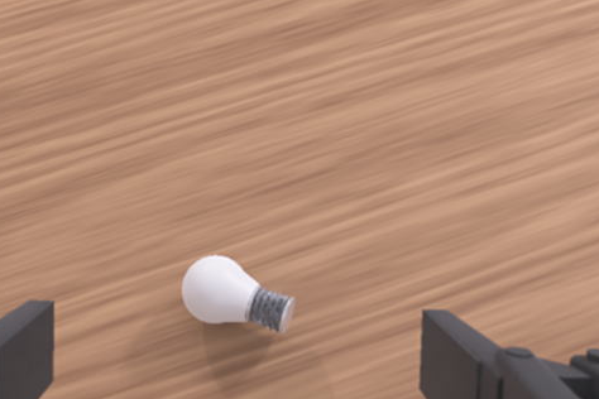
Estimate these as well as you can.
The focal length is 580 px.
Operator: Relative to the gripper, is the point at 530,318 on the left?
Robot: no
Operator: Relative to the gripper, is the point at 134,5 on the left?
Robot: yes
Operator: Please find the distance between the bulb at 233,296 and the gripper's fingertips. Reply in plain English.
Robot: The distance from the fingertips to the bulb at 233,296 is 10.8 cm.
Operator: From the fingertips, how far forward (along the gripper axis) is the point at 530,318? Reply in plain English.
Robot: The axial distance from the jaws to the point at 530,318 is 10.9 cm.
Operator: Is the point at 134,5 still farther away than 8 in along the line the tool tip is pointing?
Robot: yes
